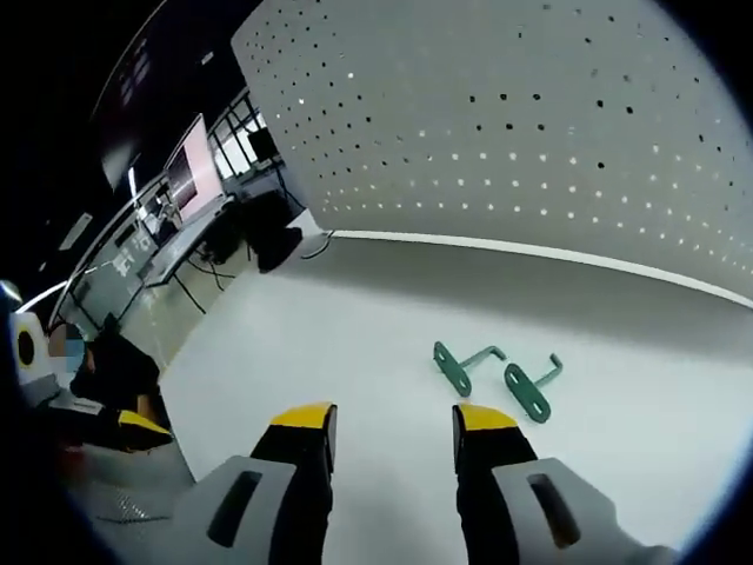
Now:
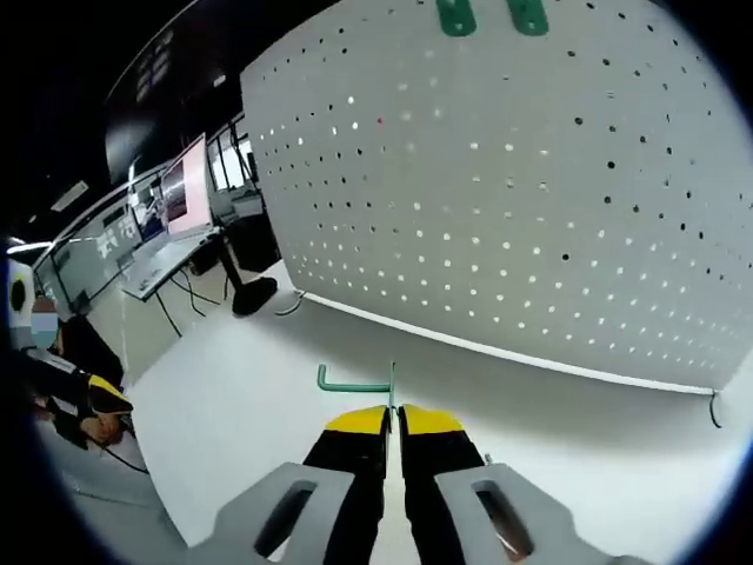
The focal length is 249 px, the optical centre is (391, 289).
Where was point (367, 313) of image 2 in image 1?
[401, 238]
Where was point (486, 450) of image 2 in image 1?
[558, 358]
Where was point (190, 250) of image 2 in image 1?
[204, 225]
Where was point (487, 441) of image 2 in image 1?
[557, 349]
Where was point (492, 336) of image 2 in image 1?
[539, 235]
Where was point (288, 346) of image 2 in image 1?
[321, 286]
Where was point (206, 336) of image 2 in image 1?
[233, 301]
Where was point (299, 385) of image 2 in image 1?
[337, 321]
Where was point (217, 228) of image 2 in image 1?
[230, 198]
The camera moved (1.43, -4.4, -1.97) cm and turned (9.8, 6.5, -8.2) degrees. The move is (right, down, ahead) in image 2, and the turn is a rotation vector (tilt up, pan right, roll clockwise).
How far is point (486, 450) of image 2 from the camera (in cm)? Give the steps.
Match in image 1: (558, 358)
Lens distortion: too large to triangulate
Depth by eye ≈ 16.6 cm
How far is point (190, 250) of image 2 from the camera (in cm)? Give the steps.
Match in image 1: (204, 225)
Lens distortion: too large to triangulate
Depth by eye ≈ 41.8 cm
